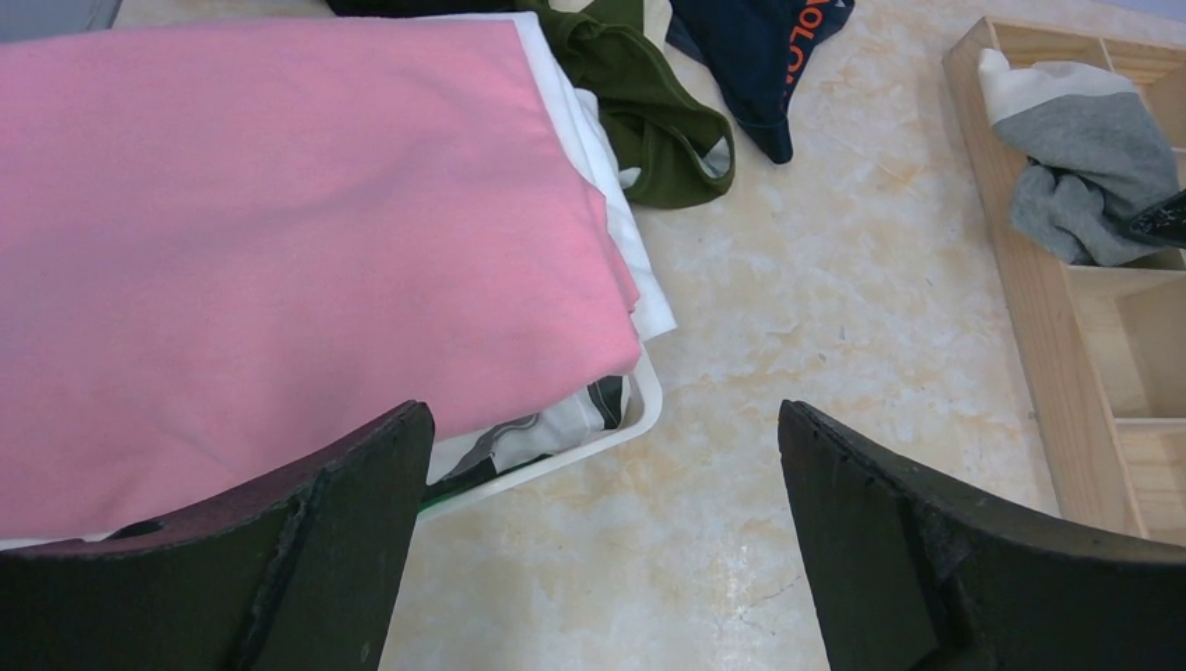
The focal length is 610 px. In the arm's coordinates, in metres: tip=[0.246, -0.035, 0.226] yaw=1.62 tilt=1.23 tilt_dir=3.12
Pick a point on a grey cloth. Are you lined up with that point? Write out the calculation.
Grey cloth: pixel (1101, 171)
Where the gripper would land if it went straight down: (530, 497)
Error right in the picture ≈ 0.365 m
Error up in the picture ≈ 0.208 m
Picture right, in the arm's axes = (cos(yaw), sin(yaw)) = (cos(1.62), sin(1.62)) = (-0.049, 0.999)
Picture up, in the arm's axes = (-sin(yaw), cos(yaw)) = (-0.999, -0.049)
Move = error right * picture right + error up * picture up = 0.365 * (-0.049, 0.999) + 0.208 * (-0.999, -0.049) = (-0.226, 0.354) m
New position = tip + move = (0.246, -0.035) + (-0.226, 0.354) = (0.020, 0.319) m
Length of the move = sqrt((-0.226)^2 + 0.354^2) = 0.420 m
Lined up (within 0.02 m)? 0.420 >= 0.02, so no
